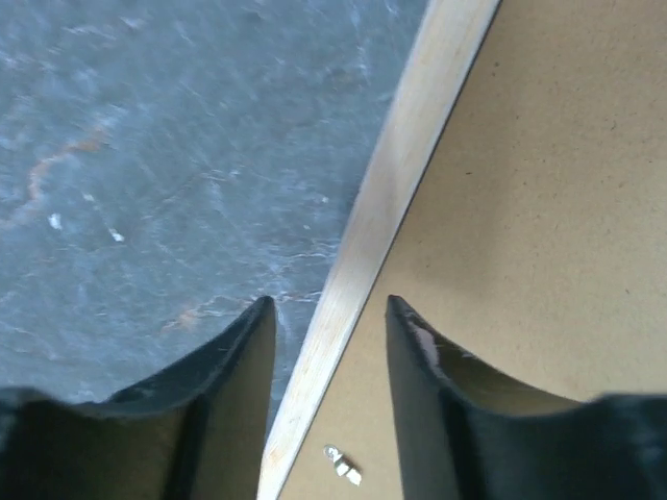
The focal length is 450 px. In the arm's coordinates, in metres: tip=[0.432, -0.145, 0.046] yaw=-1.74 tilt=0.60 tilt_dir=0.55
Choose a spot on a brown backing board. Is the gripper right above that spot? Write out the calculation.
Brown backing board: pixel (577, 259)
Going straight down, the gripper lands at: (368, 261)
Offset right in the image ≈ 0.072 m
Offset up in the image ≈ 0.015 m
Image right, in the arm's axes = (cos(yaw), sin(yaw)) = (cos(-1.74), sin(-1.74)) = (-0.168, -0.986)
Image up, in the arm's axes = (-sin(yaw), cos(yaw)) = (0.986, -0.168)
Move = offset right · image right + offset up · image up = 0.072 · (-0.168, -0.986) + 0.015 · (0.986, -0.168) = (0.003, -0.074) m
Goal = tip + move = (0.432, -0.145) + (0.003, -0.074) = (0.435, -0.219) m
Length of the move = √(0.003² + (-0.074)²) = 0.074 m
Lined up (within 0.02 m)? 0.074 ≥ 0.02, so no
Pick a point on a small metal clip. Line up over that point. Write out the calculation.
Small metal clip: pixel (345, 469)
Going straight down, the gripper lands at: (368, 261)
Offset right in the image ≈ -0.010 m
Offset up in the image ≈ -0.129 m
Image right, in the arm's axes = (cos(yaw), sin(yaw)) = (cos(-1.74), sin(-1.74)) = (-0.168, -0.986)
Image up, in the arm's axes = (-sin(yaw), cos(yaw)) = (0.986, -0.168)
Move = offset right · image right + offset up · image up = -0.010 · (-0.168, -0.986) + (-0.129) · (0.986, -0.168) = (-0.126, 0.032) m
Goal = tip + move = (0.432, -0.145) + (-0.126, 0.032) = (0.306, -0.113) m
Length of the move = √((-0.126)² + 0.032²) = 0.130 m
Lined up already (within 0.02 m)? 0.130 ≥ 0.02, so no
